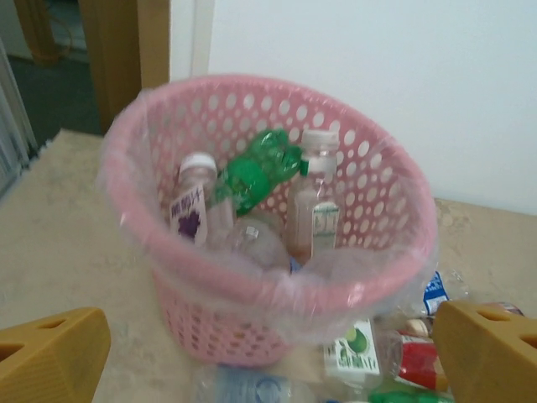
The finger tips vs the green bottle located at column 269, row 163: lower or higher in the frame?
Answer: lower
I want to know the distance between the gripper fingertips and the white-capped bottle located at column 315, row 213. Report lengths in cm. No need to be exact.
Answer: 27 cm
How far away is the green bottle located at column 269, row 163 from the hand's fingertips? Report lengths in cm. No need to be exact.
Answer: 27 cm
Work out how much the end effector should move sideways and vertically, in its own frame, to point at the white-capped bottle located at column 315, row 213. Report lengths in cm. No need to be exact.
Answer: 5 cm to the right, 10 cm down
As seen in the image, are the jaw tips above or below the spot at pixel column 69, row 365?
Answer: above
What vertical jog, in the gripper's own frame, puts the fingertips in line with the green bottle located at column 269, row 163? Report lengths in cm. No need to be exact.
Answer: 5 cm down
